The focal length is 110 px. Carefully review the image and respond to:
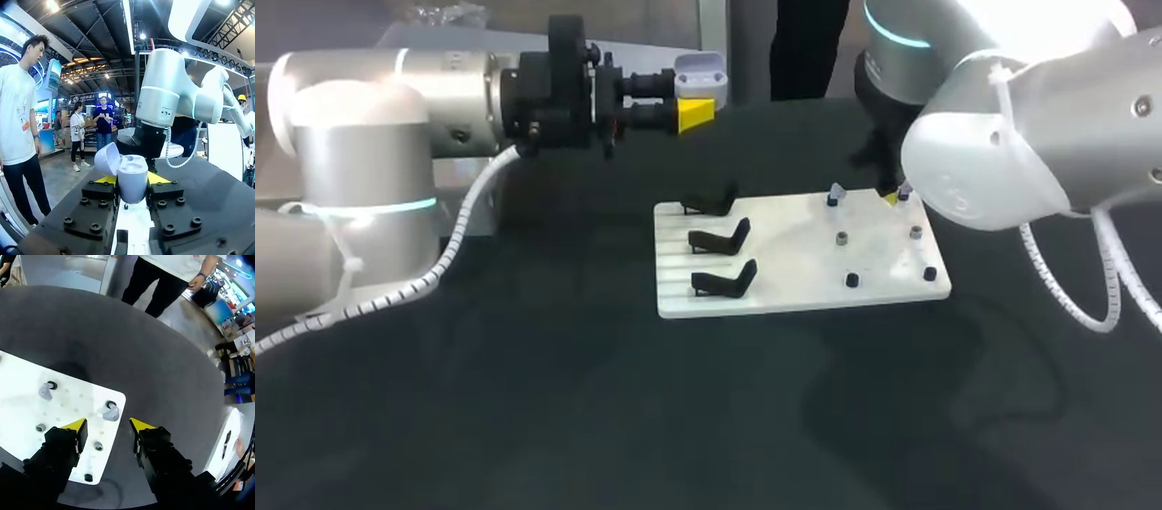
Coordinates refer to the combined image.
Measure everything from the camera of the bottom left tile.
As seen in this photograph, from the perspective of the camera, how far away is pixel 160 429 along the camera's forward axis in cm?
8.7

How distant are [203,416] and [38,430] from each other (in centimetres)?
31.6

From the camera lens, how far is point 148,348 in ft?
0.607

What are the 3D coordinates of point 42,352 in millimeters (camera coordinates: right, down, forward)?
(-121, -44, 124)

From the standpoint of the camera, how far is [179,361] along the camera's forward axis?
0.679 feet

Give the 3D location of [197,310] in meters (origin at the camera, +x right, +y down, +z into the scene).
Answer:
(1.597, -1.505, 1.715)

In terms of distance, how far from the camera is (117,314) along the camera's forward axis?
0.175 meters

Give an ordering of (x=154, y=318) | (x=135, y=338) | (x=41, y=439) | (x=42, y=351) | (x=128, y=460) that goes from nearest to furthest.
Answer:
(x=41, y=439) → (x=42, y=351) → (x=128, y=460) → (x=135, y=338) → (x=154, y=318)

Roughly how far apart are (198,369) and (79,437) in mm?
264

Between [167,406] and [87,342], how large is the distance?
163mm

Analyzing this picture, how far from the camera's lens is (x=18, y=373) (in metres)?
0.102

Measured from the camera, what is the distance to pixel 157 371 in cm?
18.4

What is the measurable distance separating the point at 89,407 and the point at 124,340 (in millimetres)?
116

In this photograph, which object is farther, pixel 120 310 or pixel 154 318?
pixel 154 318

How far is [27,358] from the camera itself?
0.114 metres

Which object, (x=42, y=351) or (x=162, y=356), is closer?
(x=42, y=351)

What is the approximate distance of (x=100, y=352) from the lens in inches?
6.10
